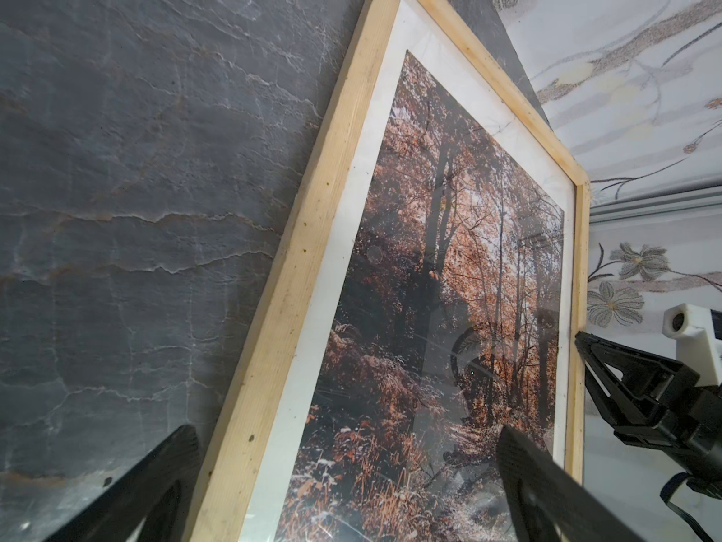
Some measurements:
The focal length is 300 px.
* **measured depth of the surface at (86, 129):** 0.114 m.
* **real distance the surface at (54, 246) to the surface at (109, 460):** 0.078 m.
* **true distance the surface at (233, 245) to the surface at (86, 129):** 0.069 m.
